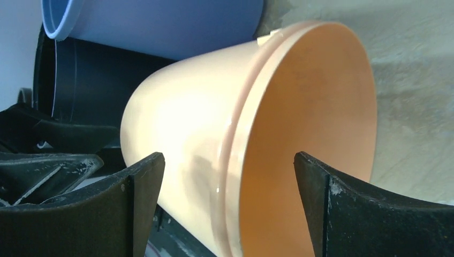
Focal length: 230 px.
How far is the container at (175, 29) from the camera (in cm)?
32.1
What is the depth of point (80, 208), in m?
0.066
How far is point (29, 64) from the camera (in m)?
0.643
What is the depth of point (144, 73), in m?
0.399
